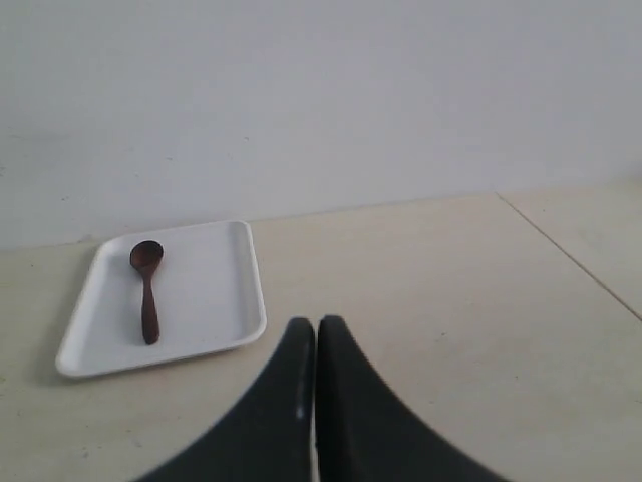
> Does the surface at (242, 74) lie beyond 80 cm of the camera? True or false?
False.
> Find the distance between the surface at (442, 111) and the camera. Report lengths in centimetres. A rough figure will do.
66 cm.
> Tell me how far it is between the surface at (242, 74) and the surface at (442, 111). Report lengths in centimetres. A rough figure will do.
27 cm.
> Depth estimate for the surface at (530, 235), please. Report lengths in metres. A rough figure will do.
0.63 m.
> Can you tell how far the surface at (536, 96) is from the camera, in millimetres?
665 mm.
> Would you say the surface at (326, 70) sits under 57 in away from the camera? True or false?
True.
